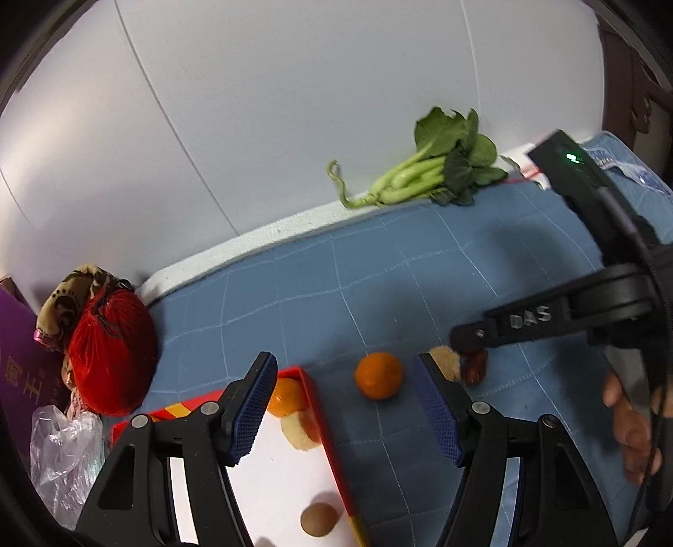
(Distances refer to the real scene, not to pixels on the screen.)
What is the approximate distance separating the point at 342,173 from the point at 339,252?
116mm

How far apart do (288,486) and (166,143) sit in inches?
14.80

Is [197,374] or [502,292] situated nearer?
[502,292]

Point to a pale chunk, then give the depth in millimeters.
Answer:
(300, 434), 147 millimeters

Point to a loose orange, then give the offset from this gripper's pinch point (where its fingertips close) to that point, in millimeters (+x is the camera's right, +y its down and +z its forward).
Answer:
[377,375], offset (24, 24, 37)

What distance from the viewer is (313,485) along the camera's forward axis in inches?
5.57

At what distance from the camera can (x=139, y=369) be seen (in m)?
0.223

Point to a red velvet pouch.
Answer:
(110,349)

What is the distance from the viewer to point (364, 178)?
12.78 inches

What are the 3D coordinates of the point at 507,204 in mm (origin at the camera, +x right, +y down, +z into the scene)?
(200, -103, 255)

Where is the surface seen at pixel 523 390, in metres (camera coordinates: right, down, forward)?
(0.136, 0.076, 0.149)

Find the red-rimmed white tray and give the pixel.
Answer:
(332, 455)

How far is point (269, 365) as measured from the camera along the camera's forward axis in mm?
108

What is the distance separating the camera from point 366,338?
0.212 meters

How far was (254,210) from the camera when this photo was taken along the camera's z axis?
1.080ft

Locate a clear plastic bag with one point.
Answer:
(63, 455)

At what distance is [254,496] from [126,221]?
393 mm

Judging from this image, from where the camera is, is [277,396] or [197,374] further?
[197,374]

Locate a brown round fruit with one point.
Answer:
(319,520)

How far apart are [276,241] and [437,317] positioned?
207 mm

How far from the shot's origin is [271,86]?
0.213 m

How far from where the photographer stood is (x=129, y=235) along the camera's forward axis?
29.7 centimetres

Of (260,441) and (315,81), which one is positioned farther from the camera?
(315,81)
